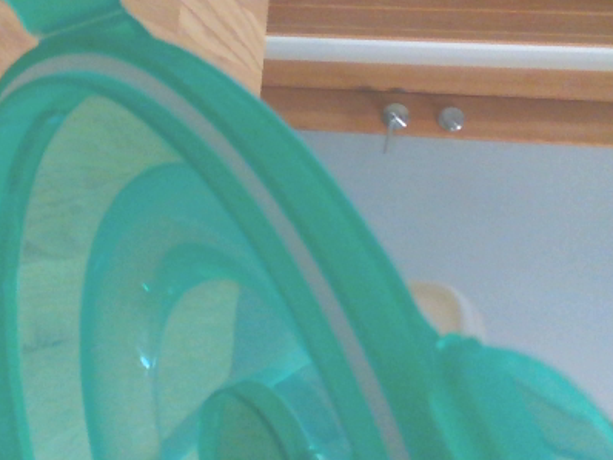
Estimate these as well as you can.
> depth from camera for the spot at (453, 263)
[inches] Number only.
96.2
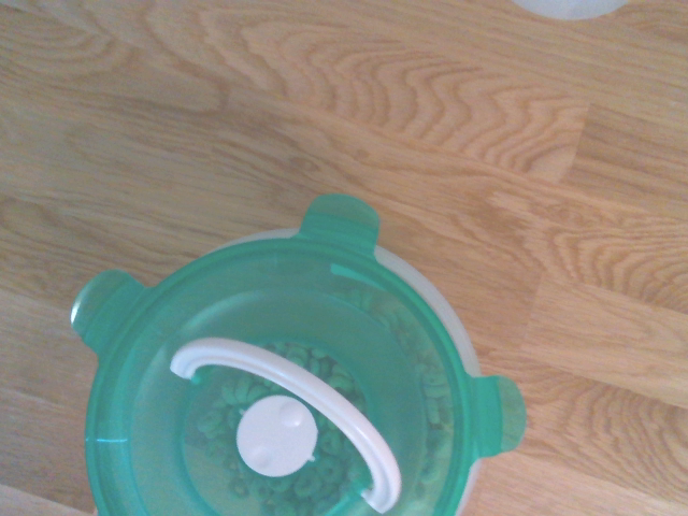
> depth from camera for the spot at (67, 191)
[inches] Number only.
14.2
